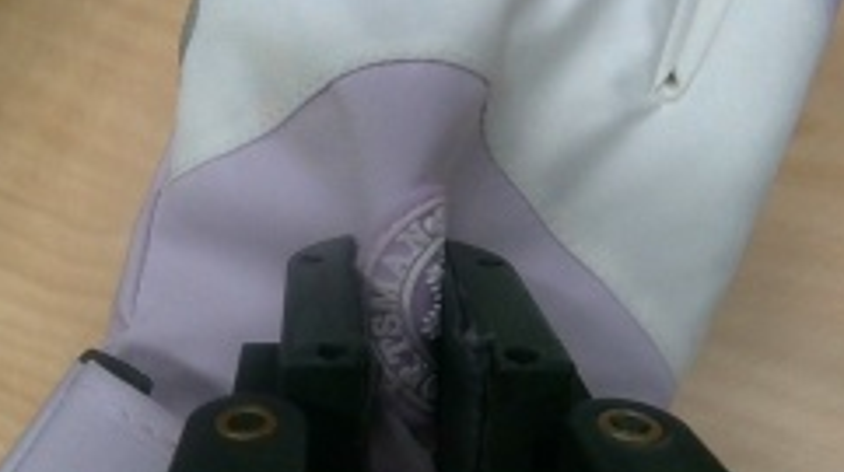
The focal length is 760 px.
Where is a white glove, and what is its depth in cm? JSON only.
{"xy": [562, 68], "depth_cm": 10.8}
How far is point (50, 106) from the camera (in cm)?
23.2
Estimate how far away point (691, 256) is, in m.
0.115
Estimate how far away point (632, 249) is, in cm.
11.5
